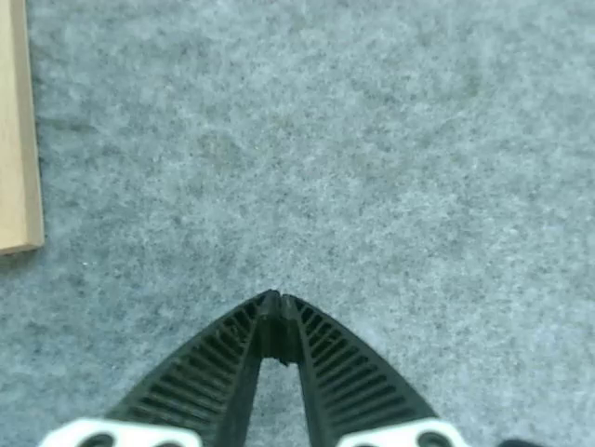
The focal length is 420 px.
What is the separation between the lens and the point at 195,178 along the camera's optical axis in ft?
0.459

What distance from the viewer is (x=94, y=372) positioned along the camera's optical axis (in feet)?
0.430

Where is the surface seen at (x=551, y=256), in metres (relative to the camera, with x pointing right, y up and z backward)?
(0.079, -0.011, -0.137)

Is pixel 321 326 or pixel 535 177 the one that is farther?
pixel 535 177

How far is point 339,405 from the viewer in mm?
85

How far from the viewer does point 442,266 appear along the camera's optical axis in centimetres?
13.6

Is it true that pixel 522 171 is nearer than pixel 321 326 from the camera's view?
No

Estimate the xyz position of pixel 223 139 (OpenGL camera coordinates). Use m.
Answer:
(-0.029, 0.029, -0.142)

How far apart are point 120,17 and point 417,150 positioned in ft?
0.377

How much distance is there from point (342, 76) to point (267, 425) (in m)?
0.116

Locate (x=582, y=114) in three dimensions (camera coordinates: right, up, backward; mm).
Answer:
(93, 37, -143)

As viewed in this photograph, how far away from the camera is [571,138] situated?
0.142 m

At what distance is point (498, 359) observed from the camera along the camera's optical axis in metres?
0.132

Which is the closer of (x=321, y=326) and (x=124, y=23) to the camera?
(x=321, y=326)

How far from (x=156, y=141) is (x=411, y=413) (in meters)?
0.113

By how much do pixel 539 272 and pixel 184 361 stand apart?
0.112 meters

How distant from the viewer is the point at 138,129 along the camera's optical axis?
142 millimetres

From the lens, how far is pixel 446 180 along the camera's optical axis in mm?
140

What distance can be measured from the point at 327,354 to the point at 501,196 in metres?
0.082

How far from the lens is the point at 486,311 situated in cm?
13.4

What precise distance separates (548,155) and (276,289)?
0.331 ft
